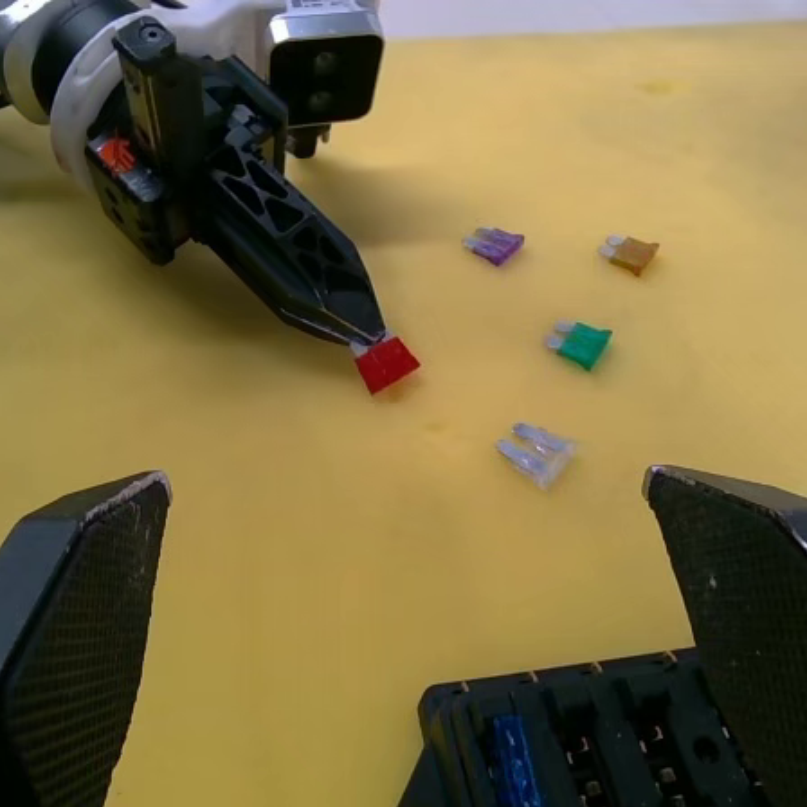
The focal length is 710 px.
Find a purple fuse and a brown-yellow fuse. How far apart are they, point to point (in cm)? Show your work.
Purple fuse: at (492, 244), depth ≈ 26.3 cm
Brown-yellow fuse: at (627, 253), depth ≈ 25.9 cm
Difference in the image plane ≈ 5.0 cm
Depth difference = 26.3 - 25.9 = 0.4 cm
Distance = √(difference in the image plane² + depth difference²) = √(5.0² + 0.4²) = 5.0 cm
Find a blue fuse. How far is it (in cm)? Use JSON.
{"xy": [519, 797], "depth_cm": 12.1}
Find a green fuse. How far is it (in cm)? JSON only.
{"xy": [575, 341], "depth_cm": 22.9}
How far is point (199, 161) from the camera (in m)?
0.210
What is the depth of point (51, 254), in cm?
24.7
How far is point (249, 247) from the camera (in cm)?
21.5
